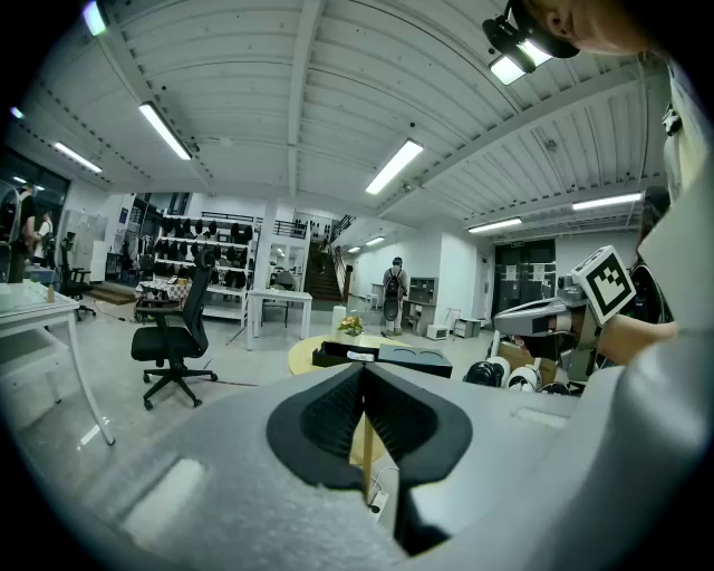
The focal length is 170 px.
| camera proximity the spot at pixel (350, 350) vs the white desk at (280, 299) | the spot at pixel (350, 350) |
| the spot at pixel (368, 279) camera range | 5.22m |
